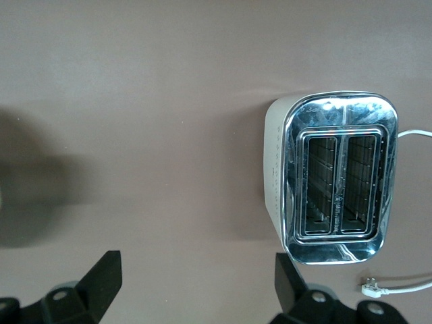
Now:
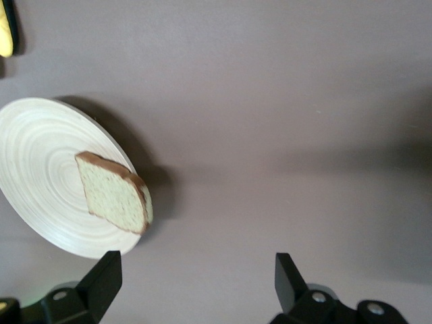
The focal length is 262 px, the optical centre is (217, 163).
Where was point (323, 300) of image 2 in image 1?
on the gripper
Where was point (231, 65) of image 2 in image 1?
[128, 90]
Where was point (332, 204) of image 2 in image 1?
[194, 184]
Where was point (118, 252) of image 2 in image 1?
on the gripper
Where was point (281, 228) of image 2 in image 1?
[162, 205]
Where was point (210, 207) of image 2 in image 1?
[111, 191]
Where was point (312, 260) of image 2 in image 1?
[185, 229]
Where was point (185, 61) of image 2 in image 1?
[98, 84]
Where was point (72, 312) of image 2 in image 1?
on the gripper
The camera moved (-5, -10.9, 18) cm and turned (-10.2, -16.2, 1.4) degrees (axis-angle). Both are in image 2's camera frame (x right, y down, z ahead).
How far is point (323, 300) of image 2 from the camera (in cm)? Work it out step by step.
Same point in image 1: it moves with the camera, so can't triangulate
Depth ≈ 10.1 cm
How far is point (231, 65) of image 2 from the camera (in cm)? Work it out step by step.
Same point in image 1: (128, 90)
Lens distortion: small
With the camera's turn undone = (128, 90) rotated by (10.2, 16.2, -1.4) degrees = (200, 43)
Shift in x = 200 − 231 = -31 px
Pixels from centre = 200 − 217 = -17 px
Depth = (focal length × move right − pixels from centre × move ahead) / shift = (262 × (-5) − (-17) × 18) / (-31) = (-1310 − (-306)) / (-31) = -1004 / (-31) = 32.4 cm
